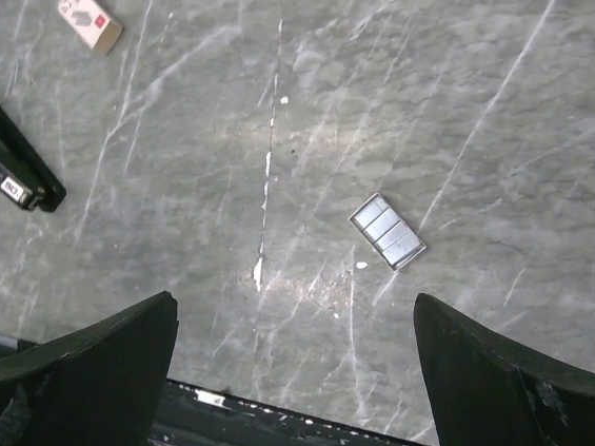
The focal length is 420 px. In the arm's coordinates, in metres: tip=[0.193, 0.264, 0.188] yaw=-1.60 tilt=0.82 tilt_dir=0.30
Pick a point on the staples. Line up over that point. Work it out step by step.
Staples: pixel (388, 233)
Going straight down, the gripper lands at: (379, 251)
Gap right in the image ≈ 0.006 m
Gap up in the image ≈ 0.014 m
Image right, in the arm's axes = (cos(yaw), sin(yaw)) = (cos(-1.60), sin(-1.60)) = (-0.029, -1.000)
Image up, in the arm's axes = (-sin(yaw), cos(yaw)) = (1.000, -0.029)
Move = gap right · image right + gap up · image up = 0.006 · (-0.029, -1.000) + 0.014 · (1.000, -0.029) = (0.014, -0.006) m
Goal = tip + move = (0.193, 0.264) + (0.014, -0.006) = (0.207, 0.258) m
Length of the move = √(0.014² + (-0.006)²) = 0.015 m
Lined up already (within 0.02 m)? 0.015 < 0.02, so yes
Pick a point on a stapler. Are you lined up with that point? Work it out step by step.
Stapler: pixel (12, 168)
Going straight down, the gripper lands at: (379, 251)
Gap right in the image ≈ -0.326 m
Gap up in the image ≈ 0.070 m
Image right, in the arm's axes = (cos(yaw), sin(yaw)) = (cos(-1.60), sin(-1.60)) = (-0.029, -1.000)
Image up, in the arm's axes = (-sin(yaw), cos(yaw)) = (1.000, -0.029)
Move = gap right · image right + gap up · image up = -0.326 · (-0.029, -1.000) + 0.070 · (1.000, -0.029) = (0.079, 0.324) m
Goal = tip + move = (0.193, 0.264) + (0.079, 0.324) = (0.272, 0.588) m
Length of the move = √(0.079² + 0.324²) = 0.333 m
Lined up (within 0.02 m)? 0.333 ≥ 0.02, so no
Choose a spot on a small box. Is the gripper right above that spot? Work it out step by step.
Small box: pixel (88, 23)
Going straight down, the gripper lands at: (379, 251)
Gap right in the image ≈ -0.249 m
Gap up in the image ≈ 0.192 m
Image right, in the arm's axes = (cos(yaw), sin(yaw)) = (cos(-1.60), sin(-1.60)) = (-0.029, -1.000)
Image up, in the arm's axes = (-sin(yaw), cos(yaw)) = (1.000, -0.029)
Move = gap right · image right + gap up · image up = -0.249 · (-0.029, -1.000) + 0.192 · (1.000, -0.029) = (0.199, 0.243) m
Goal = tip + move = (0.193, 0.264) + (0.199, 0.243) = (0.392, 0.507) m
Length of the move = √(0.199² + 0.243²) = 0.314 m
Lined up (within 0.02 m)? 0.314 ≥ 0.02, so no
